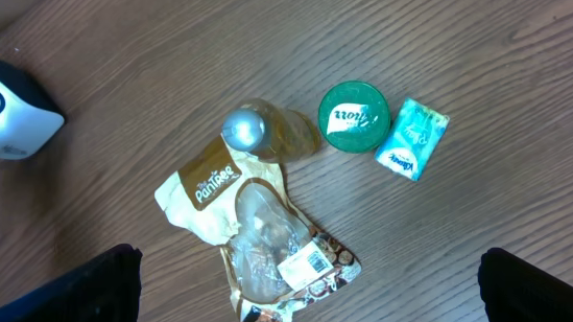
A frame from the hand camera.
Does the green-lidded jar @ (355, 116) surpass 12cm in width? No.
